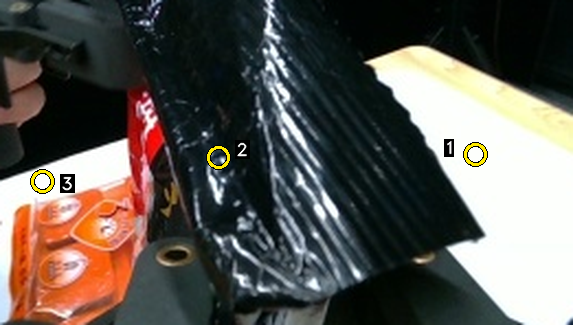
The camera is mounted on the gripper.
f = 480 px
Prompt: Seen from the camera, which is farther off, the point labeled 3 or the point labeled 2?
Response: the point labeled 3

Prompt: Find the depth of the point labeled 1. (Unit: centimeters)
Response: 44.4cm

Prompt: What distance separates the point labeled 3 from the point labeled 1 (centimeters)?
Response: 41.1cm

